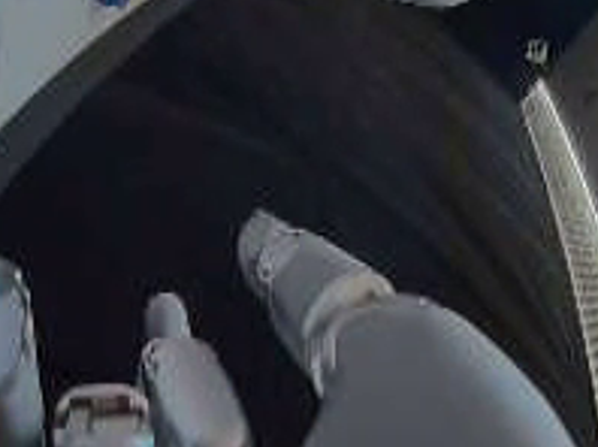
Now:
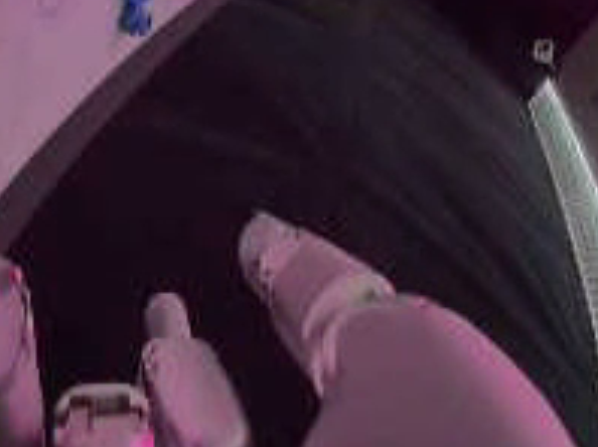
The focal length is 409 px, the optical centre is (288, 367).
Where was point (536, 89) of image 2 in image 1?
[529, 89]
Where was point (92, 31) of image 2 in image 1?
[67, 1]
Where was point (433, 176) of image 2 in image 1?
[423, 171]
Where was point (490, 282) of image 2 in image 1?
[479, 279]
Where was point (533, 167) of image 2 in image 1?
[524, 167]
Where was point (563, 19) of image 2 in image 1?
[557, 19]
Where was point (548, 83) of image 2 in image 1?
[540, 83]
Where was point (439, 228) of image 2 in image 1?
[428, 223]
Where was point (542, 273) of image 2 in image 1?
[531, 272]
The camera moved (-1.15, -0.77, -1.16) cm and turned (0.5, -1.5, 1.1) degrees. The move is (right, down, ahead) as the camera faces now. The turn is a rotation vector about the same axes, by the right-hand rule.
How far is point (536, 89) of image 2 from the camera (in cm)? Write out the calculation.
Match in image 1: (529, 89)
Lens distortion: too large to triangulate
Depth by eye ≈ 249.8 cm
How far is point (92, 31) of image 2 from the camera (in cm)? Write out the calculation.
Match in image 1: (67, 1)
Lens distortion: too large to triangulate
Depth by eye ≈ 22.6 cm
